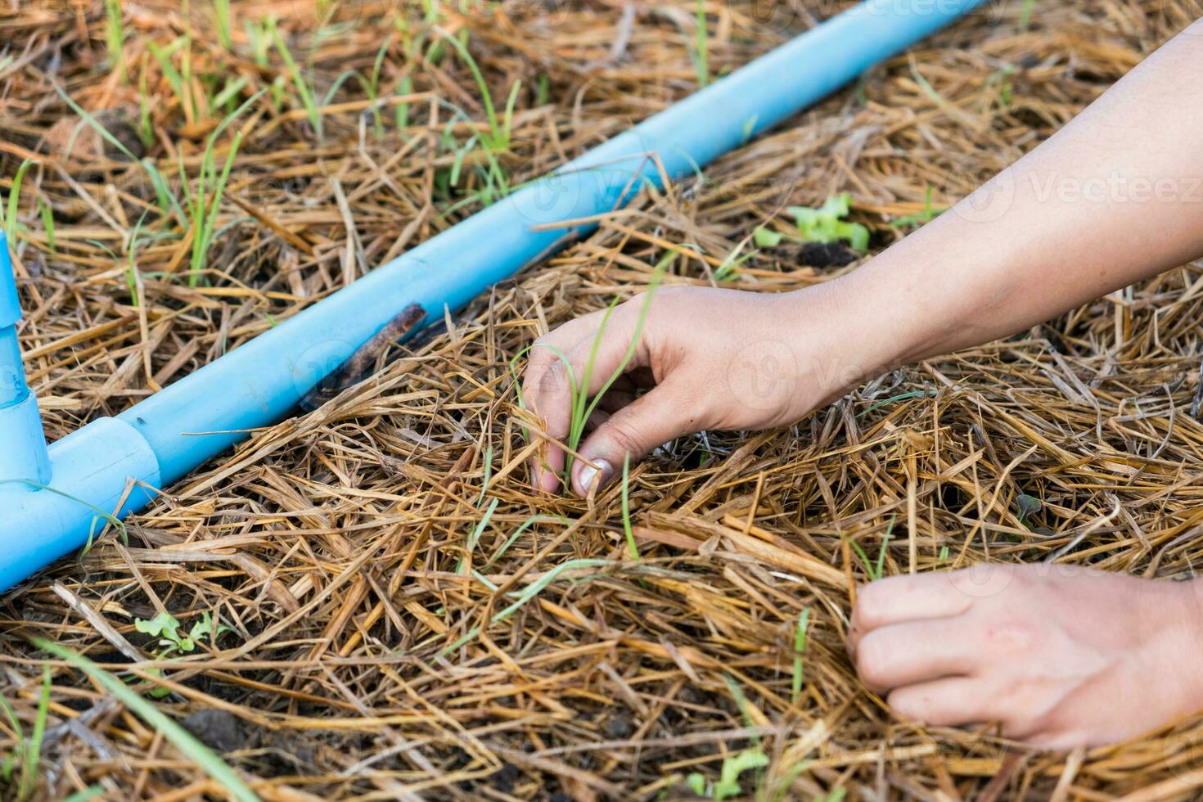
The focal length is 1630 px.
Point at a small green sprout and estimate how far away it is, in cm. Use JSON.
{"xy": [819, 226], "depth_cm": 94.9}
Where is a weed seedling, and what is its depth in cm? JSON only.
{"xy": [587, 373], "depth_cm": 69.7}
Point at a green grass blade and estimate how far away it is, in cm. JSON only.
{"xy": [627, 509], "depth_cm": 69.0}
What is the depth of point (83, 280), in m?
0.893
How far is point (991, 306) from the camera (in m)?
0.693
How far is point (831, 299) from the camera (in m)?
0.706
